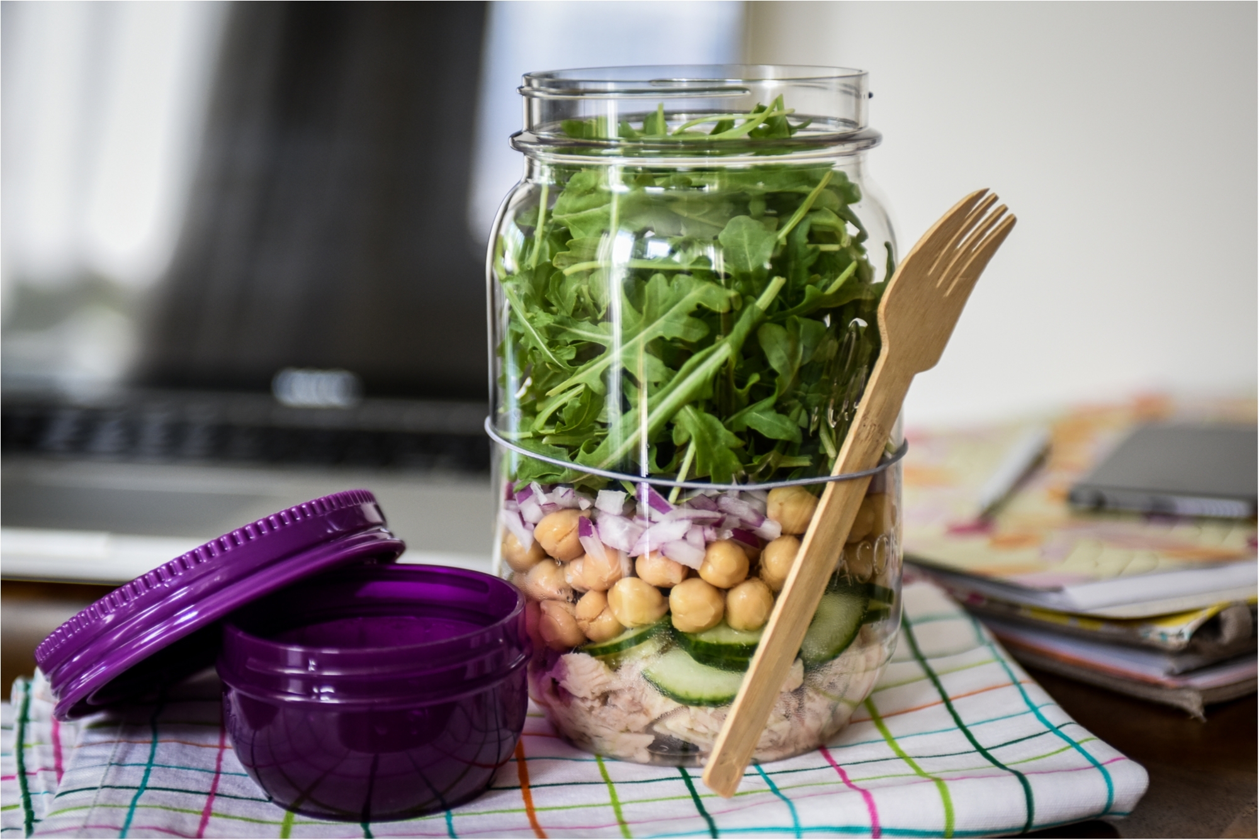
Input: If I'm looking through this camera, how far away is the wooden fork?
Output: around 42.5cm
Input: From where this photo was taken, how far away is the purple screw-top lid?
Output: around 40.9cm
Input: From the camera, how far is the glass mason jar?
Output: around 41.5cm
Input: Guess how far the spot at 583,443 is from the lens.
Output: around 43.2cm
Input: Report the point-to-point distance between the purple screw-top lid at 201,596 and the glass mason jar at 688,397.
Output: around 12.4cm
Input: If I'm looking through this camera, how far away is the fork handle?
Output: around 41.5cm
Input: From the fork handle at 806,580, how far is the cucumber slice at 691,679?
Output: around 3.8cm
